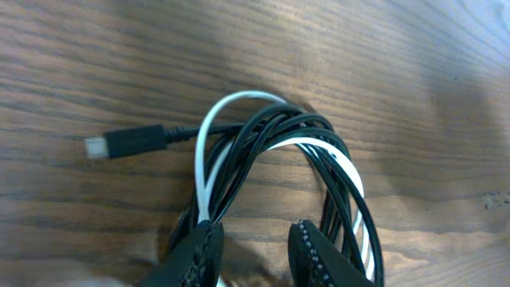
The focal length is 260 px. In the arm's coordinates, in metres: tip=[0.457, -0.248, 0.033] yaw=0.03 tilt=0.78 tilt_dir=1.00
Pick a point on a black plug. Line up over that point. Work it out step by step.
Black plug: at (127, 143)
Going straight down, the gripper lands at: (218, 222)
Error right in the image ≈ -0.043 m
Error up in the image ≈ 0.034 m
Image right, in the arm's axes = (cos(yaw), sin(yaw)) = (cos(0.03), sin(0.03)) = (1.000, 0.030)
Image up, in the arm's axes = (-sin(yaw), cos(yaw)) = (-0.030, 1.000)
Move = error right × image right + error up × image up = -0.043 × (1.000, 0.030) + 0.034 × (-0.030, 1.000) = (-0.044, 0.033) m
New position = tip + move = (0.457, -0.248) + (-0.044, 0.033) = (0.413, -0.215) m
Distance to move = √((-0.044)² + 0.033²) = 0.055 m
Lined up to begin with (within 0.02 m)? 0.055 ≥ 0.02, so no
